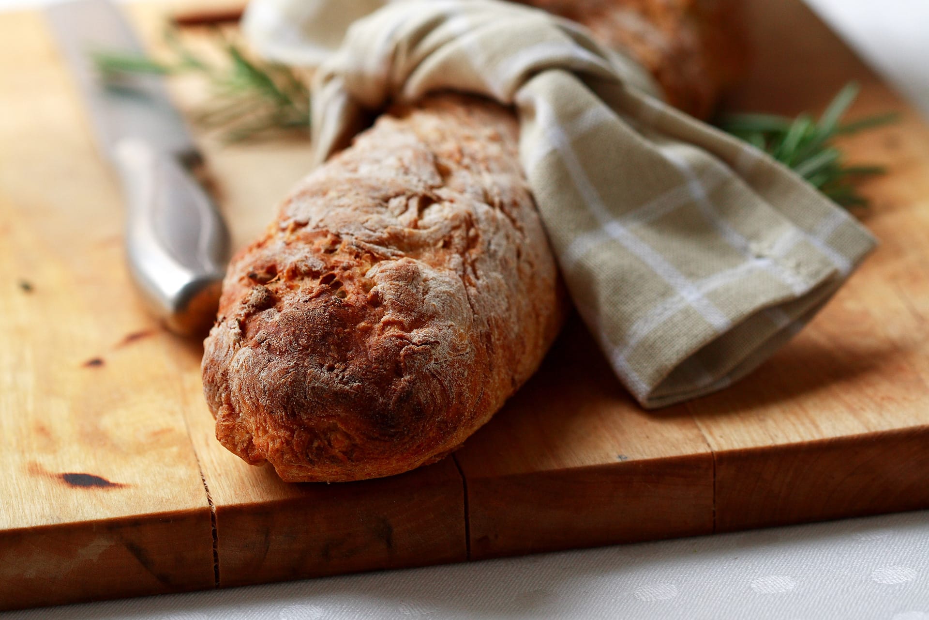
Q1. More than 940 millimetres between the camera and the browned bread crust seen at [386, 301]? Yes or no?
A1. No.

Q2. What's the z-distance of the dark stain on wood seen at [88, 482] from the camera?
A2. 471 millimetres.

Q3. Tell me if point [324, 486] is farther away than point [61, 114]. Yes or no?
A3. No.

